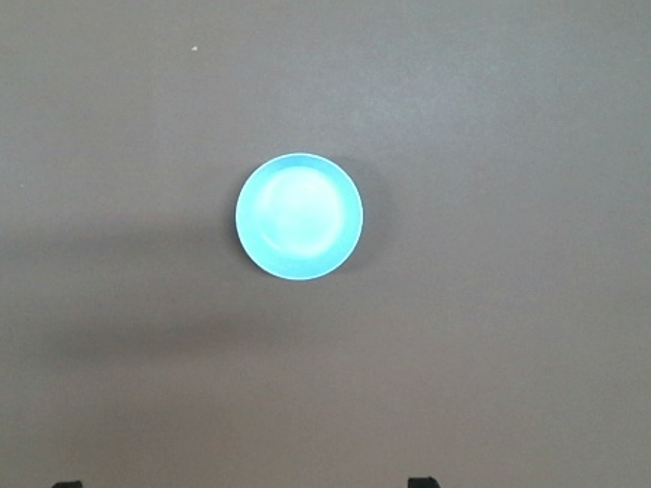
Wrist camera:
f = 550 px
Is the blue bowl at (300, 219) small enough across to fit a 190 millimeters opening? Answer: yes
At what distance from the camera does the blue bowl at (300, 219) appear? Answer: 560 millimeters
